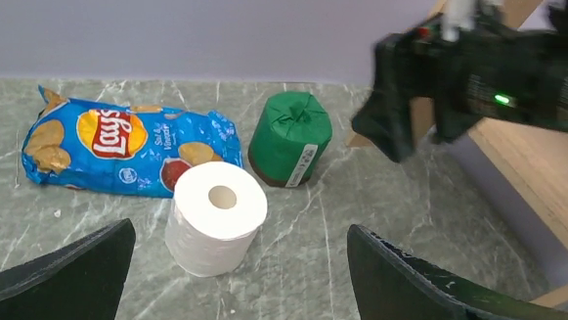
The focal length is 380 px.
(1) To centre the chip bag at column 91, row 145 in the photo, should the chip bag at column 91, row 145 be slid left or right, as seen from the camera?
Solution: right
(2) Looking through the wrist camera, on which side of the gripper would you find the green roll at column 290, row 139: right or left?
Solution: right
